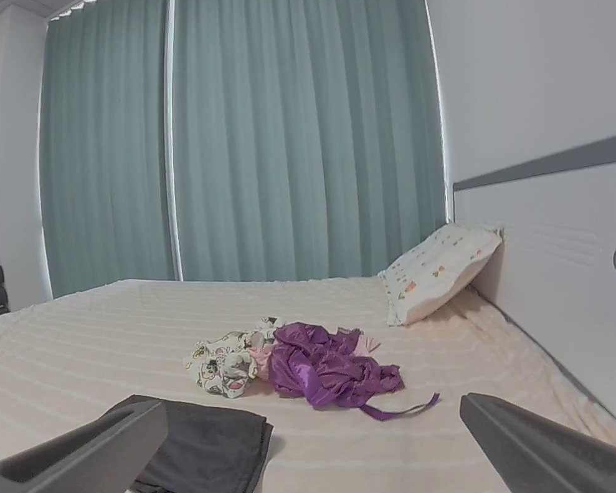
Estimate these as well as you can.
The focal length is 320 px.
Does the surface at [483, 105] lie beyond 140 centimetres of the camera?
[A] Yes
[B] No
B
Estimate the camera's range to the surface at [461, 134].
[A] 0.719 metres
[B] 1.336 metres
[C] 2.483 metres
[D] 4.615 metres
B
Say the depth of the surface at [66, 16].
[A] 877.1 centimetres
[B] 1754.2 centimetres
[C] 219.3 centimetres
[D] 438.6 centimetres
C
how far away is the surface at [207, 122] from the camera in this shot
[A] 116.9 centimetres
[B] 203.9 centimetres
B
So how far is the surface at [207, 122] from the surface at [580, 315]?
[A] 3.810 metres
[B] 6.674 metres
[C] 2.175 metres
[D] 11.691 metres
C
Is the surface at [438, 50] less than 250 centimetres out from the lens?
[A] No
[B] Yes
B
